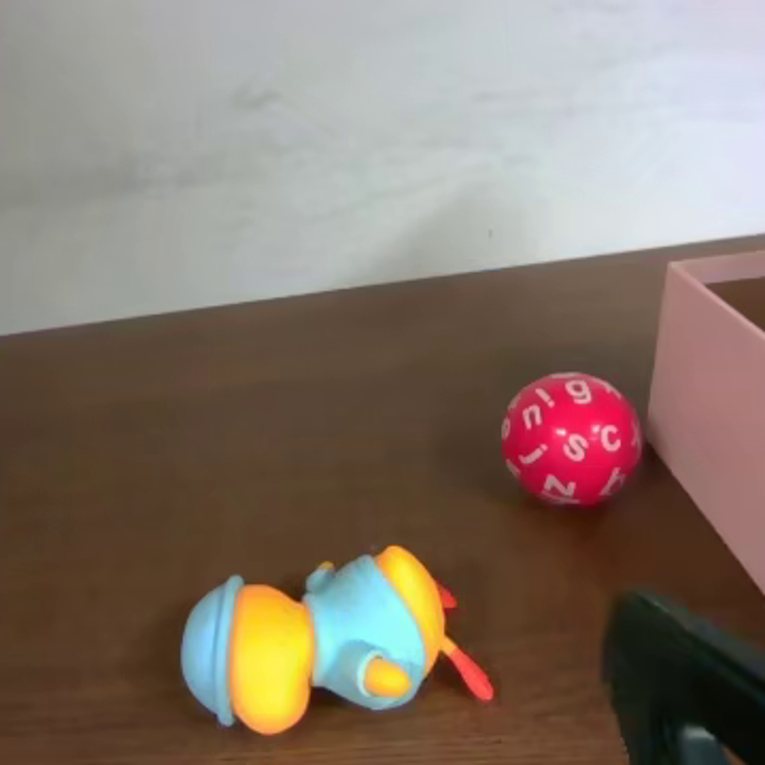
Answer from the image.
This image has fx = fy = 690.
Prompt: Suppose the gripper grabbed at its current spot and missed the ball; from the camera's view, was the ball to the right or left of the miss?
a: right
b: left
Response: a

Prompt: Would it be false to say the duck toy is to the left of the ball from the camera's view?
a: no
b: yes
Response: a

Prompt: A horizontal line sweeps down the photo from the top edge. Which of the ball or the duck toy does it touch first?
a: the ball
b: the duck toy
Response: a

Prompt: In a y-up frame laid over the photo, is the y component of the offset vector from the duck toy toward the ball negative or positive?
a: positive
b: negative
Response: a

